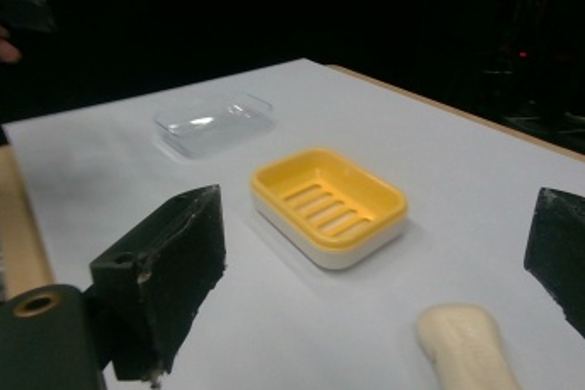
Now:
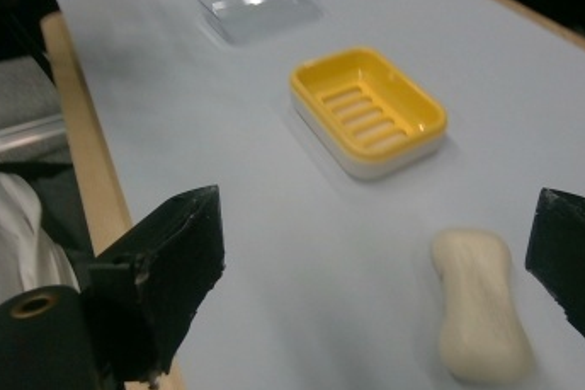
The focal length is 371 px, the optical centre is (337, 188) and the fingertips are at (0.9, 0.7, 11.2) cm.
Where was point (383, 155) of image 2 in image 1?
[352, 242]
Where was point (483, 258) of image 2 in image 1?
[472, 330]
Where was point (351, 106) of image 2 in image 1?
[312, 202]
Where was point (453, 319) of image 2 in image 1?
out of view
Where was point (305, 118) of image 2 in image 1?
[268, 217]
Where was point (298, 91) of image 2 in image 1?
[259, 191]
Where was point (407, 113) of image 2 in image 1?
[368, 202]
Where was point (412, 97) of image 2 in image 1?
[370, 187]
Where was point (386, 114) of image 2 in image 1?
[348, 206]
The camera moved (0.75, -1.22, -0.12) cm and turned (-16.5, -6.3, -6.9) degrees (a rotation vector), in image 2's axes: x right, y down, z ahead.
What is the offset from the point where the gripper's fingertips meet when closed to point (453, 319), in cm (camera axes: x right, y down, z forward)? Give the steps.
Same point in image 1: out of view, so can't triangulate
Depth by eye ≈ 20.8 cm
Right of the camera = (x − centre x) × depth ÷ focal length = (453 − 337) × 20.8 ÷ 371 = 6.5 cm
Down from the camera = (y − centre y) × depth ÷ focal length = (319 − 188) × 20.8 ÷ 371 = 7.3 cm
From the fingertips = (right, down, depth) − fingertips = (6.5, 7.3, 20.8) − (0.9, 0.7, 11.2) = (5.6, 6.6, 9.6) cm
If I closed now, would that point be between the fingertips? no
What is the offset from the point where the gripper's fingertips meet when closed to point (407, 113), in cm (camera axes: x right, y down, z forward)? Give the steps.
Same point in image 1: (368, 202)
Lens distortion: small
Without the rotation = (368, 202) rotated by (16.5, 6.3, 6.9) degrees = (416, 99)
Disparity in y = 99 − 113 = -14 px
Pixels from centre = 99 − 188 = -89 px
Depth = (focal length × move down − pixels from centre × move ahead) ÷ disparity = (371 × (-1.22) − (-89) × (-0.12)) ÷ (-14) = (-452.62 − 10.68) ÷ (-14) = -463.3 ÷ (-14) = 33.1 cm
Right of the camera = (x − centre x) × depth ÷ focal length = (407 − 337) × 33.1 ÷ 371 = 6.2 cm
Down from the camera = (y − centre y) × depth ÷ focal length = (113 − 188) × 33.1 ÷ 371 = -6.7 cm
From the fingertips = (right, down, depth) − fingertips = (6.2, -6.7, 33.1) − (0.9, 0.7, 11.2) = (5.3, -7.4, 21.9) cm
If I closed now, would that point be between the fingertips? no
